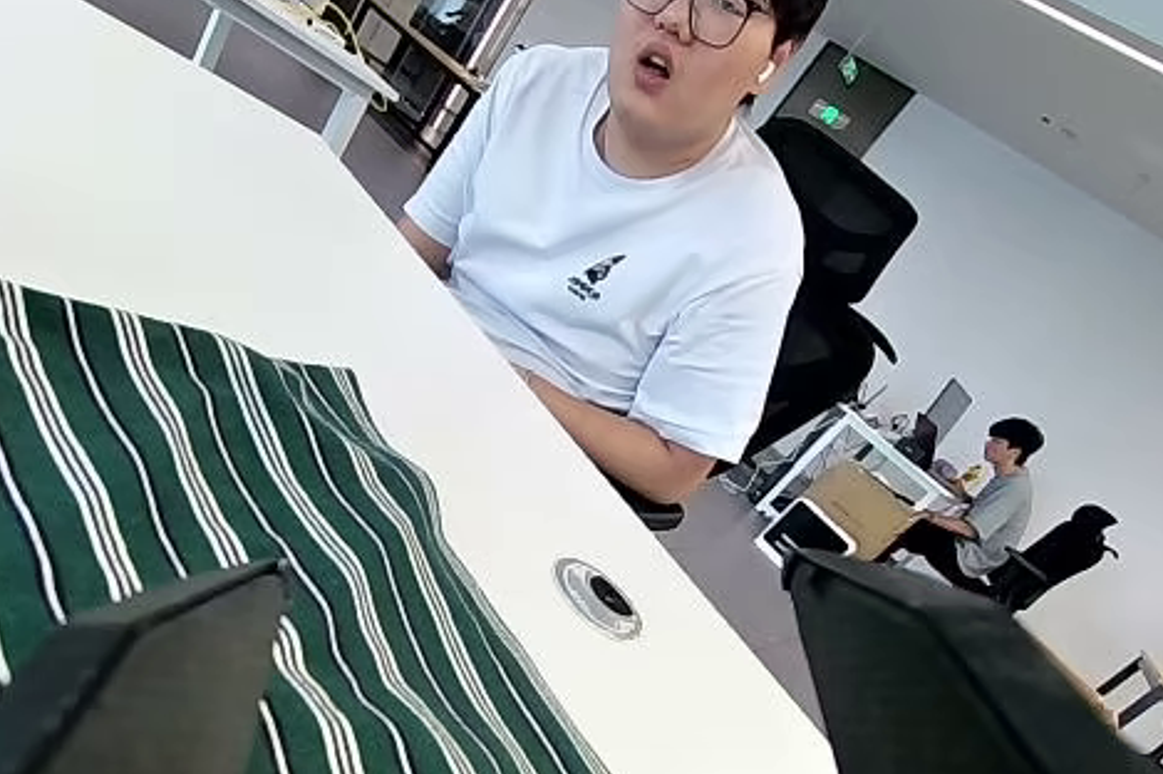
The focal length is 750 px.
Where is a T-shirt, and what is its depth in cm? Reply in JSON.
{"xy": [638, 293], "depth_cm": 83.3}
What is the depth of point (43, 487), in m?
0.22
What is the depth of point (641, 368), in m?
0.86
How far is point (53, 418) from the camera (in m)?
0.25
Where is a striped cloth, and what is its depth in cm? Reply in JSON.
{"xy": [6, 457], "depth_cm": 22.0}
